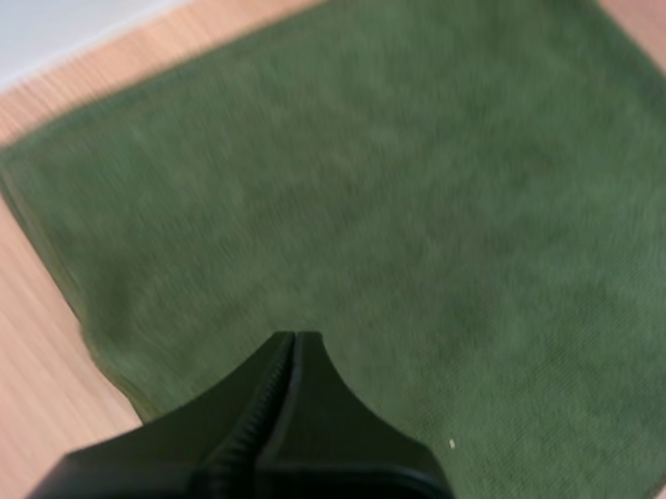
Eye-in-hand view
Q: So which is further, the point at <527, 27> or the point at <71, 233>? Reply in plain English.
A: The farther one is the point at <527, 27>.
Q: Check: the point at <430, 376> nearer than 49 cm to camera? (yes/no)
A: yes
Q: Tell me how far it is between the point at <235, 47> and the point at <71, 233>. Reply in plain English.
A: Straight line: 14.4 cm.
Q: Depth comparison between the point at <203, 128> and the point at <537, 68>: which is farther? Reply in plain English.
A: That's the point at <537, 68>.
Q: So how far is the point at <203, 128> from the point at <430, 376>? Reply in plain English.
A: Estimated: 18.6 cm.
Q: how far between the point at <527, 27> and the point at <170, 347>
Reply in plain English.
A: It comes to 30.8 cm.
